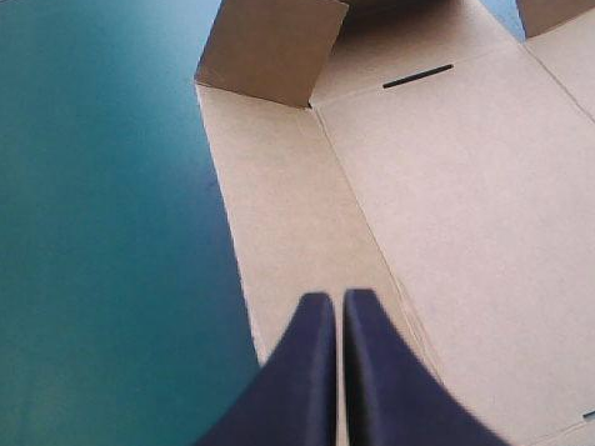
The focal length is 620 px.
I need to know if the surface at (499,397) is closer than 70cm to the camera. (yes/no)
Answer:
yes
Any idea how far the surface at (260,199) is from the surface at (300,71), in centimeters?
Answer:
13.1cm
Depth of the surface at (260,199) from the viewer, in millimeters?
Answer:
373mm
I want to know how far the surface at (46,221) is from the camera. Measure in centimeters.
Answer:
45.4cm
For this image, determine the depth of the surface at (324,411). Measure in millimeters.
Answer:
84mm
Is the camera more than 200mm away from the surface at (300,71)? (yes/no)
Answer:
yes
